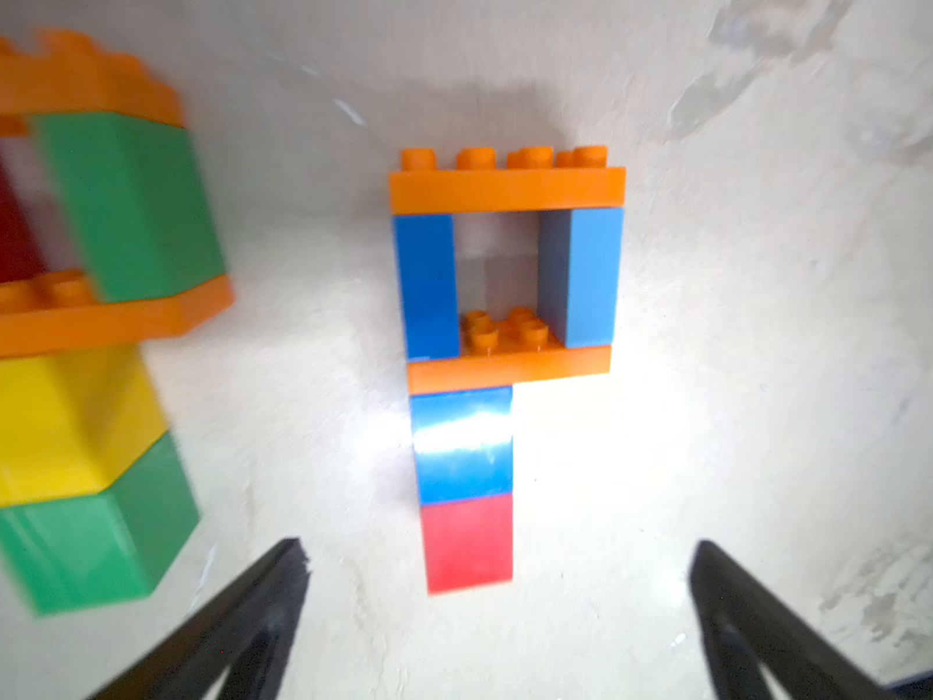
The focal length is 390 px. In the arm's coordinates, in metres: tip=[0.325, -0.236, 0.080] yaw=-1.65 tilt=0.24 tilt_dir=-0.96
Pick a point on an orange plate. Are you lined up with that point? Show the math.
Orange plate: at (37, 329)
Spot straight below the gripper: (479, 471)
Offset right in the picture ≈ -0.101 m
Offset up in the picture ≈ 0.052 m
Picture right, in the arm's axes = (cos(yaw), sin(yaw)) = (cos(-1.65), sin(-1.65)) = (-0.079, -0.997)
Picture up, in the arm's axes = (-sin(yaw), cos(yaw)) = (0.997, -0.079)
Move = offset right * picture right + offset up * picture up = -0.101 * (-0.079, -0.997) + 0.052 * (0.997, -0.079) = (0.060, 0.097) m
New position = tip + move = (0.325, -0.236) + (0.060, 0.097) = (0.385, -0.139) m
Distance to move = sqrt(0.060^2 + 0.097^2) = 0.114 m
Lined up (within 0.02 m)? 0.114 >= 0.02, so no
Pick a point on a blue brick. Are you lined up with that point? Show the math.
Blue brick: at (460, 421)
Spot straight below the gripper: (479, 471)
Offset right in the picture ≈ -0.005 m
Offset up in the picture ≈ 0.018 m
Picture right, in the arm's axes = (cos(yaw), sin(yaw)) = (cos(-1.65), sin(-1.65)) = (-0.079, -0.997)
Picture up, in the arm's axes = (-sin(yaw), cos(yaw)) = (0.997, -0.079)
Move = offset right * picture right + offset up * picture up = -0.005 * (-0.079, -0.997) + 0.018 * (0.997, -0.079) = (0.018, 0.004) m
New position = tip + move = (0.325, -0.236) + (0.018, 0.004) = (0.343, -0.232) m
Distance to move = sqrt(0.018^2 + 0.004^2) = 0.018 m
Lined up (within 0.02 m)? 0.018 < 0.02, so yes
